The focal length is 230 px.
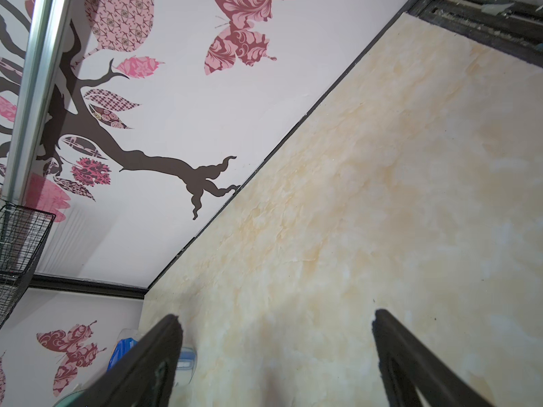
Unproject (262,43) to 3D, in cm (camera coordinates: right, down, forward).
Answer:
(-1.6, -28.6, 42.7)

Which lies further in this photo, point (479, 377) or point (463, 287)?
point (463, 287)

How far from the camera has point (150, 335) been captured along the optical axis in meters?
0.083

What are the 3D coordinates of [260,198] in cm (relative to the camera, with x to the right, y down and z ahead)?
(-2.7, -1.2, 53.9)

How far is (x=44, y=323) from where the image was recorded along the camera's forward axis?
73.5cm

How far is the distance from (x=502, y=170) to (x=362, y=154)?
0.168 meters

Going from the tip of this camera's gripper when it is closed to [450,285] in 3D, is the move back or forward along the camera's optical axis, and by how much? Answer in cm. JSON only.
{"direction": "forward", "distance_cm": 13.1}

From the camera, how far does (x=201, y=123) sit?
516mm

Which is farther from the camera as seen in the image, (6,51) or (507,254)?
(6,51)

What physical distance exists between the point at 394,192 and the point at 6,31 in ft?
2.093

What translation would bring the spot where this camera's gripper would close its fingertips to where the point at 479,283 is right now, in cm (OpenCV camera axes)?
(19.3, 2.3, 11.6)

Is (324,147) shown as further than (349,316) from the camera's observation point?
Yes

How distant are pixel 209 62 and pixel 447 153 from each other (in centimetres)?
42.2

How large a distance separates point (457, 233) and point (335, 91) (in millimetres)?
348

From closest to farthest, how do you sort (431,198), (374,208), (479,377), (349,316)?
(479,377)
(431,198)
(349,316)
(374,208)

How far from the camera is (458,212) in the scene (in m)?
0.243

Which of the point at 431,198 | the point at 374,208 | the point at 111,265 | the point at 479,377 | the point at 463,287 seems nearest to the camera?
the point at 479,377

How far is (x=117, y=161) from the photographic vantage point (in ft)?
1.800

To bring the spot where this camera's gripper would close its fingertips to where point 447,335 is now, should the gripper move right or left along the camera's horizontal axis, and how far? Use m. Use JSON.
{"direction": "right", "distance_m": 0.166}

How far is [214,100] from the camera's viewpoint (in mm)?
486

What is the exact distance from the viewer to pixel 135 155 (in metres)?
0.546

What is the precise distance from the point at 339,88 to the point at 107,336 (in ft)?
3.384

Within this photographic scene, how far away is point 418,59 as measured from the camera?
1.131ft

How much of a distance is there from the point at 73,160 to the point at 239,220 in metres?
0.397

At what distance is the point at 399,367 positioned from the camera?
0.259 ft

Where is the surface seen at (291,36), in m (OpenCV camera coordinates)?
(0.039, -0.298, 0.424)

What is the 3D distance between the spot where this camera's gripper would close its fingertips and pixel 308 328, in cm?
26.7
